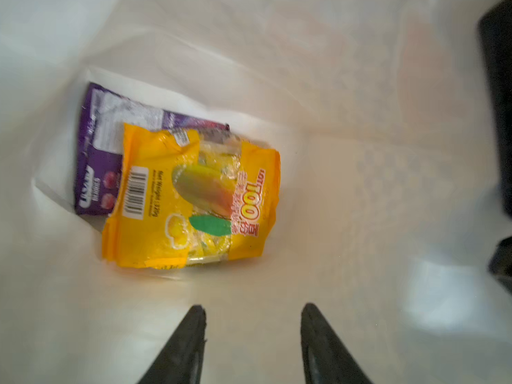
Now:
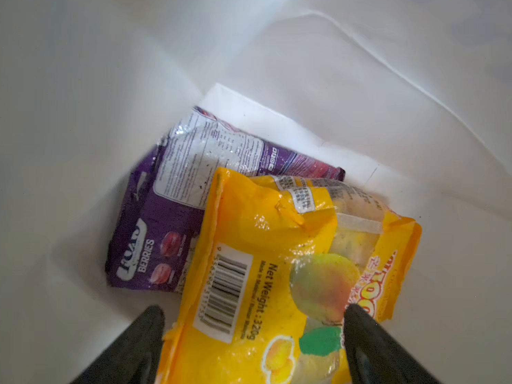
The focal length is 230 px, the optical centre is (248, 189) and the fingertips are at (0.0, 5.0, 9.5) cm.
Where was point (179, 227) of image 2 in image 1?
[114, 168]
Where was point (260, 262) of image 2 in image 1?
[153, 171]
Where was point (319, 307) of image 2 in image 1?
[203, 201]
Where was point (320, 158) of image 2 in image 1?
[210, 119]
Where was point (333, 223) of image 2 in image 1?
[197, 146]
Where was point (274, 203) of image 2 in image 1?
[161, 140]
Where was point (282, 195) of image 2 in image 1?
[167, 136]
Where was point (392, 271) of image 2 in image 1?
[266, 185]
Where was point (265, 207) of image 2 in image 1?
[155, 142]
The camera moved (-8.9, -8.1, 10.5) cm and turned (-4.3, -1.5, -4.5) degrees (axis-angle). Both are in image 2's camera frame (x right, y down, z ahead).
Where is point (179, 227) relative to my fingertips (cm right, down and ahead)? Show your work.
Match in image 1: (114, 168)
Lens distortion: small, but non-square pixels can throw off triangulation
Depth: about 15.9 cm
Right of the camera: about -4.8 cm
Down from the camera: about 2.4 cm
Offset = (right, down, depth) - fingertips = (-4.8, 2.4, 15.9) - (0.0, 5.0, 9.5) = (-4.8, -2.6, 6.4) cm
Between the fingers? no
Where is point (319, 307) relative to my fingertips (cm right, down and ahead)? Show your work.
Match in image 1: (203, 201)
Lens distortion: small
Without the rotation = (203, 201) rotated by (4.3, 1.5, 4.5) degrees = (209, 180)
Parallax in y = 180 - 307 = -127 px
Pixels from centre = 180 - 189 = -9 px
Depth = (focal length * move down - pixels from centre * move ahead) / parallax = (230 * (-8.1) - (-9) * 10.5) / (-127) = (-1863 - (-94.5)) / (-127) = -1768.5 / (-127) = 13.9 cm
Right of the camera: about 4.3 cm
Down from the camera: about 6.7 cm
Offset = (right, down, depth) - fingertips = (4.3, 6.7, 13.9) - (0.0, 5.0, 9.5) = (4.3, 1.7, 4.4) cm
Between the fingers? no
